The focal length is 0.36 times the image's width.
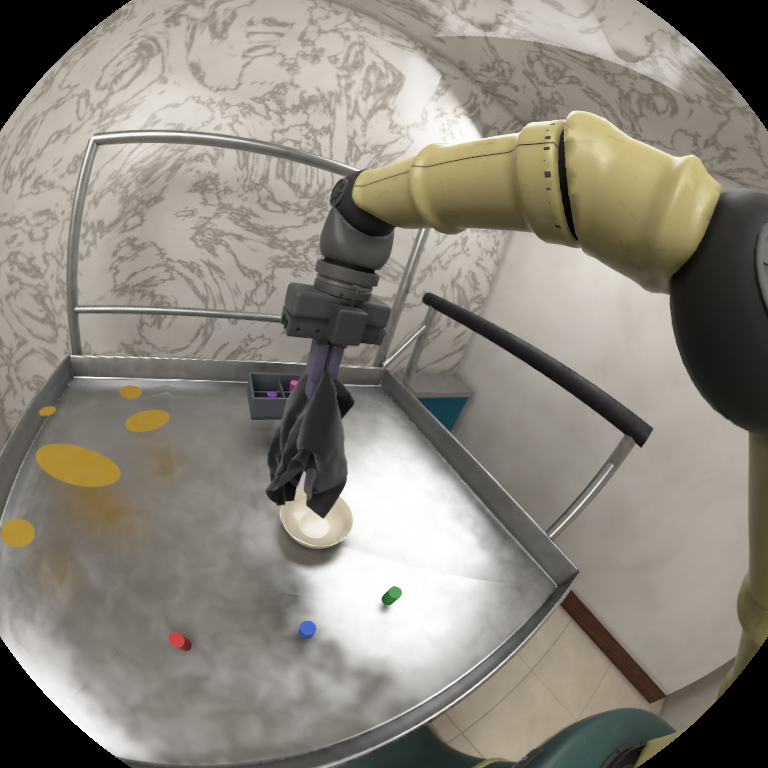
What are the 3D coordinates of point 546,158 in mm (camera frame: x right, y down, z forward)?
(70, -97, 76)

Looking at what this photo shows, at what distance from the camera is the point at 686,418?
2.330 ft

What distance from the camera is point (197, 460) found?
0.549m

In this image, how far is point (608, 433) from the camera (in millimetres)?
1069

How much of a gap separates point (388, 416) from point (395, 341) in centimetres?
68.4

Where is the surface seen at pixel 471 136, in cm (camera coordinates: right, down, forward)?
(48.9, -138.3, 105.5)

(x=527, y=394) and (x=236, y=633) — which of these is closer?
(x=236, y=633)

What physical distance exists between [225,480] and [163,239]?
3.192ft

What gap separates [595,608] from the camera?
2.906 feet

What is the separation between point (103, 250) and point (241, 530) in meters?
1.203

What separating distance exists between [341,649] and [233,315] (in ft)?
3.026

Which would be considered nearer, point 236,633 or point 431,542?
point 236,633

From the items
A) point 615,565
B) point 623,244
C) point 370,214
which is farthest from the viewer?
point 615,565

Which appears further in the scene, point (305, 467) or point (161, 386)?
point (161, 386)

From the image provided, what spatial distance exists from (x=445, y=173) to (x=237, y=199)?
1.116 metres

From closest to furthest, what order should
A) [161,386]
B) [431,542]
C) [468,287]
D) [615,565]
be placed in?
[431,542]
[161,386]
[615,565]
[468,287]

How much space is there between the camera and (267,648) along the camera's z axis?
266 mm

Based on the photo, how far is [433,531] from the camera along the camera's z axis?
60.5 cm

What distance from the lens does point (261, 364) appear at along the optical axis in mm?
907

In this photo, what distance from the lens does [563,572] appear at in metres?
0.488

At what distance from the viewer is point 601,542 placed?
0.993 metres

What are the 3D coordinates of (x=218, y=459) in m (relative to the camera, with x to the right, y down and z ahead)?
(-0.407, 0.186, 0.581)

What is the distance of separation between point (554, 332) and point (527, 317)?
0.209m
